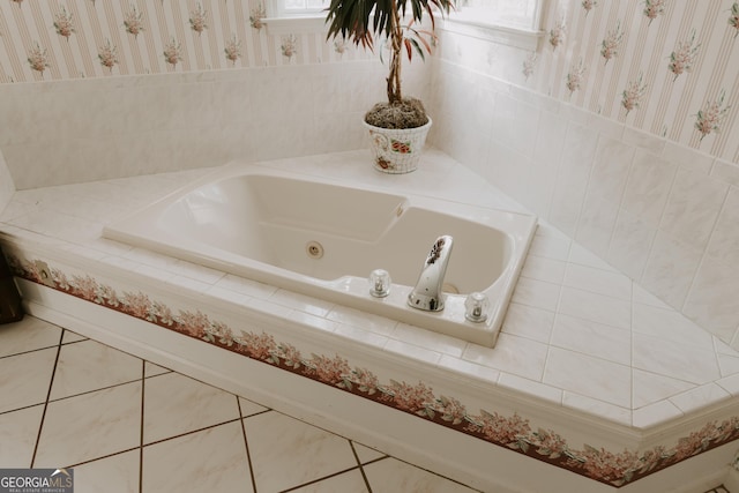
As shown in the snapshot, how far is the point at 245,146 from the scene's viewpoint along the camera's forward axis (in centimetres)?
251

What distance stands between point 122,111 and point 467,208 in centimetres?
161

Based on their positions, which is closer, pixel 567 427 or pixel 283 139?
pixel 567 427

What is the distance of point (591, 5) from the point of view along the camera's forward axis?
1.62 m

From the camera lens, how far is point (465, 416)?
1339 mm

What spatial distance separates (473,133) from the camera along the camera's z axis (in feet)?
7.75

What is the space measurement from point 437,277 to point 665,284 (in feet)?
2.45

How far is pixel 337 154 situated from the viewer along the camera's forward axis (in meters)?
2.67

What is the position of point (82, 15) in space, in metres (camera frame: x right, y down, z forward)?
(-1.19, -0.96, 2.04)

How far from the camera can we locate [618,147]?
1.61m

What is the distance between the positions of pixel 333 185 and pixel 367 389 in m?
1.02

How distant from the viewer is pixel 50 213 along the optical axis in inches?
80.0

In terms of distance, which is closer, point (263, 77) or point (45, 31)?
point (45, 31)

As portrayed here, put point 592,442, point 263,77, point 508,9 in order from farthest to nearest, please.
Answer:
point 263,77, point 508,9, point 592,442

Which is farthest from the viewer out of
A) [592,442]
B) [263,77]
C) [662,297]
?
[263,77]

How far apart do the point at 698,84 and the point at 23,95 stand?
8.12 feet

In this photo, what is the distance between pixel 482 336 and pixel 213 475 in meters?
0.91

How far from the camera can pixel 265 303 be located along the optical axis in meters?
1.51

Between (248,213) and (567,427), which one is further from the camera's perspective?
(248,213)

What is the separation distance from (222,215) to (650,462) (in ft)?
5.89

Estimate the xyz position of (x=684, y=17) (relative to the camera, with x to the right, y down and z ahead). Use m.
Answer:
(0.85, -0.62, 1.33)

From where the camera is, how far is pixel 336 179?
88.2 inches

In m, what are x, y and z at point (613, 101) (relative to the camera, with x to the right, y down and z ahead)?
(0.79, -0.47, 1.60)
